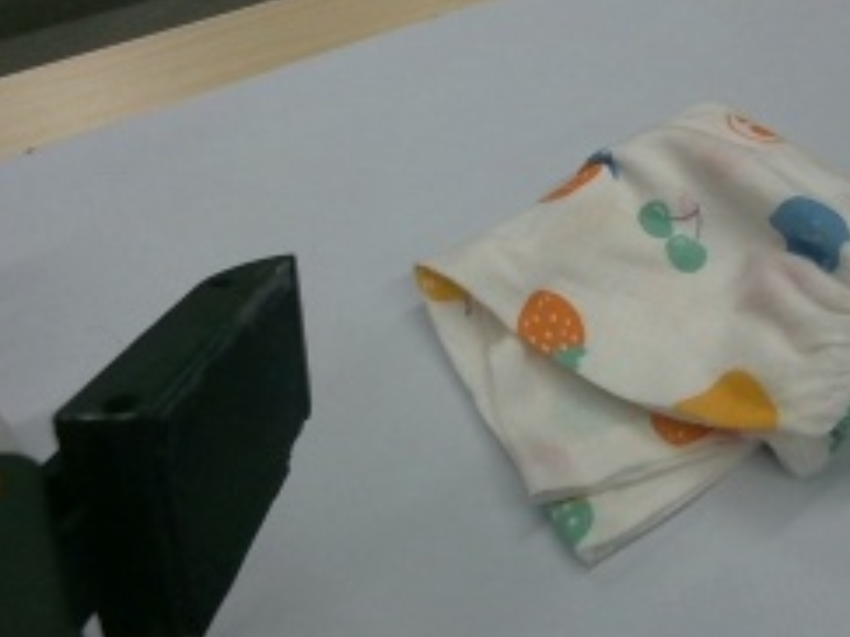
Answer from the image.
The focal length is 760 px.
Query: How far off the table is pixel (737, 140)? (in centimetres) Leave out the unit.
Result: 4.1
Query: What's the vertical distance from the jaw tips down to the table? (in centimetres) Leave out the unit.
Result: 12.7
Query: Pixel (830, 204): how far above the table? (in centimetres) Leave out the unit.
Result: 4.7
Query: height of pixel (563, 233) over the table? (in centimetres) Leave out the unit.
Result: 2.3
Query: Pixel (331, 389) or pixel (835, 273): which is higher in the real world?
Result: pixel (835, 273)
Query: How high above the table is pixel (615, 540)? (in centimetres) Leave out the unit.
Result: 0.0
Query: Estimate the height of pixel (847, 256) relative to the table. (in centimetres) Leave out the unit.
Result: 4.4
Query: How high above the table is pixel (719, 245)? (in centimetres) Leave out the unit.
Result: 2.1
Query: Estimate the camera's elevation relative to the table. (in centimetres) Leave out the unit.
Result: 21.4
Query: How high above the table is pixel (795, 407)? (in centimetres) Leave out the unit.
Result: 3.1
